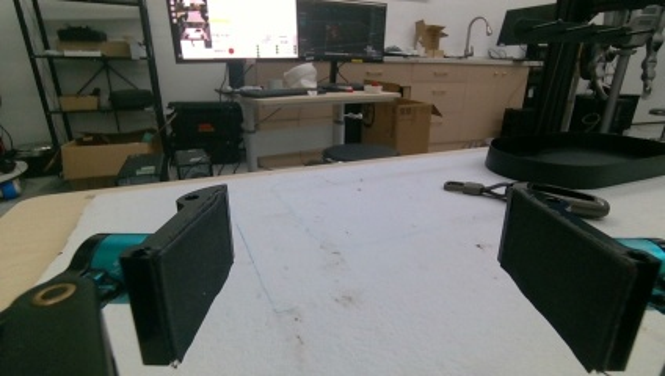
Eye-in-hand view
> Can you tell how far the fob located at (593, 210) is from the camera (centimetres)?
approximately 31.8 cm
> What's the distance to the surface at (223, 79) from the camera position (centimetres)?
approximately 302.7 cm
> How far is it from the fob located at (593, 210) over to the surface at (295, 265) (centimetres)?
approximately 28.4 cm
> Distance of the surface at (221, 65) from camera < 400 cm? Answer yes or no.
yes
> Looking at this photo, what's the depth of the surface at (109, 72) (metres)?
approximately 2.870 m
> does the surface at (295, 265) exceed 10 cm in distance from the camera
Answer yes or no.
yes
